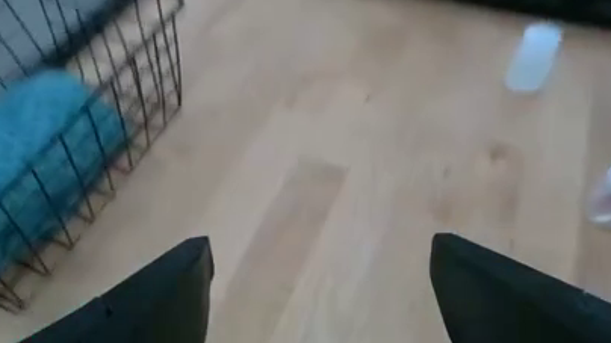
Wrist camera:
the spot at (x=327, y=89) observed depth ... 19.9 inches
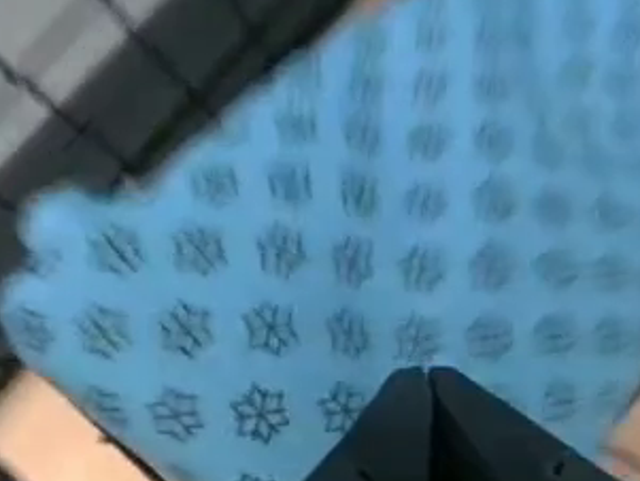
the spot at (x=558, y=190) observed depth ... 6.5 inches
